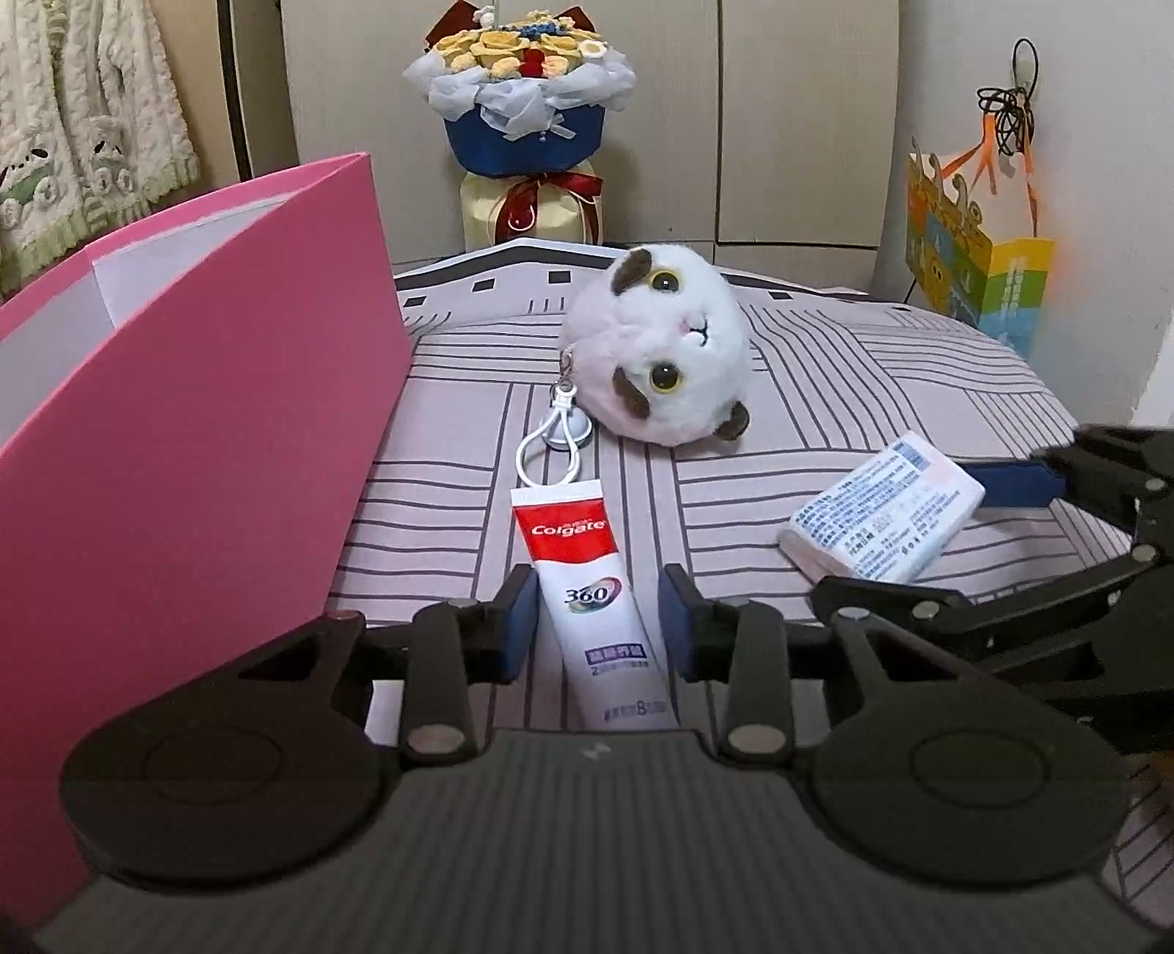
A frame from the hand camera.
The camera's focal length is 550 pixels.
direction to move the round white cat plush near (658, 336) to reach the small tissue pack near (878, 525), left or right: right
Judged by distance to the camera, the pink box near (202, 379) versus the small tissue pack near (878, 525) is closer.
Horizontal move in the image needed to bring the small tissue pack near (878, 525) to the pink box near (202, 379): left.
